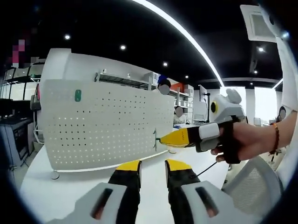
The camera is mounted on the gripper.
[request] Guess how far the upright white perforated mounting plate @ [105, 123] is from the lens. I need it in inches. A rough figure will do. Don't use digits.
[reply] Fourteen inches.
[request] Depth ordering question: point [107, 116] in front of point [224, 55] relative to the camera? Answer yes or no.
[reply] Yes.
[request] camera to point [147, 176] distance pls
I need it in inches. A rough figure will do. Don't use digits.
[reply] Fourteen inches.
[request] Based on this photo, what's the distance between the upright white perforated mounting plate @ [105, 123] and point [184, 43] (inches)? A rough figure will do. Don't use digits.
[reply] One hundred twenty inches.
